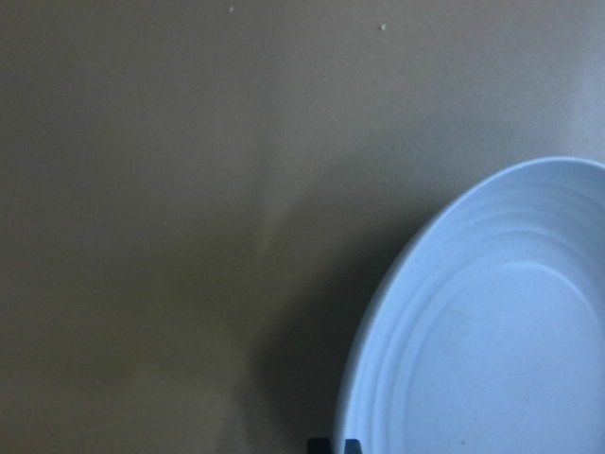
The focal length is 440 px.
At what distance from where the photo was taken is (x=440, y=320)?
0.193 metres

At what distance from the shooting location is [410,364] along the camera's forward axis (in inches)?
7.34

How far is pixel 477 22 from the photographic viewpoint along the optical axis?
20.6 cm

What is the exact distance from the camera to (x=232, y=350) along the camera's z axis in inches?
6.80

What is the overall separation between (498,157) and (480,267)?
0.180 ft

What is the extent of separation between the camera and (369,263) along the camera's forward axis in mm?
191

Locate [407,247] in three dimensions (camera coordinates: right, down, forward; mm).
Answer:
(43, 7, 180)

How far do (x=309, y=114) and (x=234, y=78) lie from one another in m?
0.033

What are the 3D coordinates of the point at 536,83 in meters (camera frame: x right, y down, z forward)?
(0.116, -0.073, 0.218)

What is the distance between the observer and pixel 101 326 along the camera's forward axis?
6.18 inches

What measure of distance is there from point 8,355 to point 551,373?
0.778 feet

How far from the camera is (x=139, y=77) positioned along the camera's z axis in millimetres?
158

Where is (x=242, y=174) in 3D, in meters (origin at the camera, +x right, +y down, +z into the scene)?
(-0.024, -0.022, 0.172)

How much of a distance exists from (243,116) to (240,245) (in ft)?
0.164

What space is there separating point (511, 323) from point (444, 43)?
0.441ft

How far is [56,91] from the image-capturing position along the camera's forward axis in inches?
5.89

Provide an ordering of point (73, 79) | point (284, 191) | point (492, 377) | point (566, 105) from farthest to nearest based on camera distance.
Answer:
point (566, 105), point (492, 377), point (284, 191), point (73, 79)

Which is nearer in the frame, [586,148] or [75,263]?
[75,263]

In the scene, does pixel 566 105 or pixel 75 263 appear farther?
pixel 566 105

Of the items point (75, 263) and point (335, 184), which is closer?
point (75, 263)

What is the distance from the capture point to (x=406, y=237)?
0.646 ft

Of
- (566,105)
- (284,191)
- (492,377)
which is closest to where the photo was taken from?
(284,191)

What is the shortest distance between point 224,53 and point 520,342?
187 millimetres
